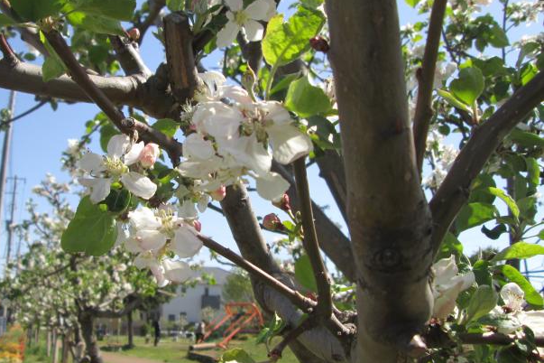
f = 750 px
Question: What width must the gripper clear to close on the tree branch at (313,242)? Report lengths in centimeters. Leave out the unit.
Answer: 1.0

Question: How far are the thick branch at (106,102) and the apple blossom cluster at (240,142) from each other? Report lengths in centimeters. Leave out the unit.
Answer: 10.2

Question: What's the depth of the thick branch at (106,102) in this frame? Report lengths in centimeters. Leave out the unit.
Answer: 50.9

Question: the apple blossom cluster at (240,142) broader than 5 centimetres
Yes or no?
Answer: yes

